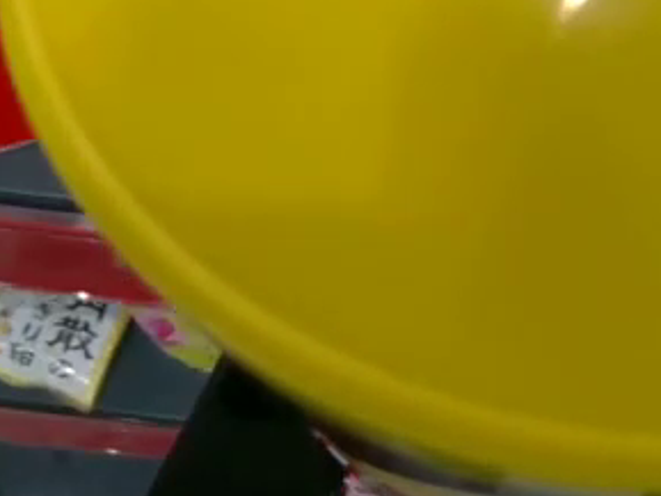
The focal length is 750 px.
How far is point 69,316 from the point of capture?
0.730m

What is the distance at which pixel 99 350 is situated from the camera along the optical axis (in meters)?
0.721

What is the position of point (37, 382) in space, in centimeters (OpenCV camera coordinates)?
(-26.1, 12.2, 71.5)

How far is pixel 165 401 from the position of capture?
716 mm

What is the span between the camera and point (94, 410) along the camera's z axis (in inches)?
28.28

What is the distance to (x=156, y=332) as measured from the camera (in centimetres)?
69.3

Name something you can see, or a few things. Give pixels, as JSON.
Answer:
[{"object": "yellow plastic lid", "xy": [600, 108]}]

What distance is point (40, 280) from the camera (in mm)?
346

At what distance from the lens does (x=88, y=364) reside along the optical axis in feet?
2.354

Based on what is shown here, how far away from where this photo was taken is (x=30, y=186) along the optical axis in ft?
1.073
